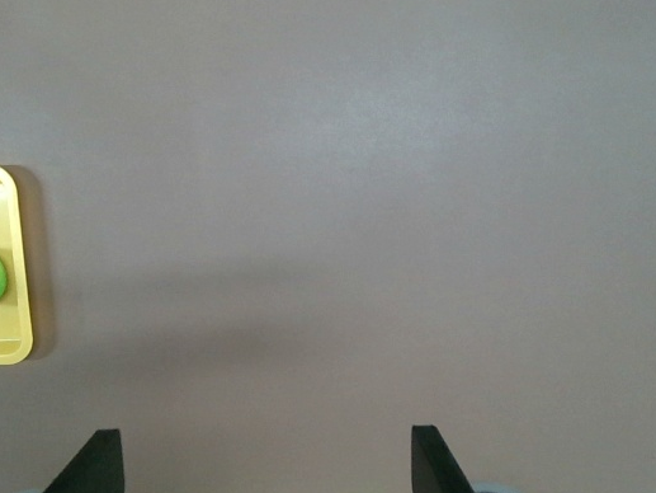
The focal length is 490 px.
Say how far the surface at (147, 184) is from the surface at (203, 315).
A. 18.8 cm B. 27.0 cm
A
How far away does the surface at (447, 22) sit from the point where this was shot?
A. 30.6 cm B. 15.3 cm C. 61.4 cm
C
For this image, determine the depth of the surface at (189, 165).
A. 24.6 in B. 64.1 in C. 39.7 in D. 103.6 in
A
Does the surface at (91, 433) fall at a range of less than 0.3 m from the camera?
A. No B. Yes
A
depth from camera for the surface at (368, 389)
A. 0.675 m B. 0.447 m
A
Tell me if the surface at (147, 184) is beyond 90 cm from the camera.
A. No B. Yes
A
